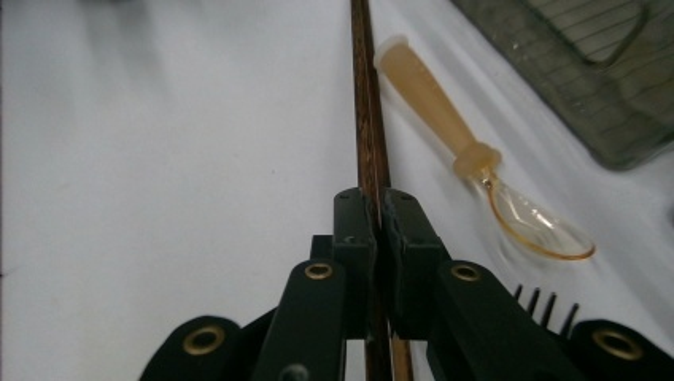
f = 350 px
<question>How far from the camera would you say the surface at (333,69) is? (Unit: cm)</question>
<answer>Approx. 19.0 cm</answer>
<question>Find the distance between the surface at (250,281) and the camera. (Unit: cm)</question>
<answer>Approx. 14.5 cm</answer>
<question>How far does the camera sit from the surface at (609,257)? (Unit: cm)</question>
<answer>Approx. 13.5 cm</answer>
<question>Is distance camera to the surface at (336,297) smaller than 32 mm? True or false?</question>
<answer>False</answer>
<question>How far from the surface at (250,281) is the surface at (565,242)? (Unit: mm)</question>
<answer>Approx. 130 mm</answer>
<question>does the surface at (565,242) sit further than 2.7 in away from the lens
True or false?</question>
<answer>True</answer>
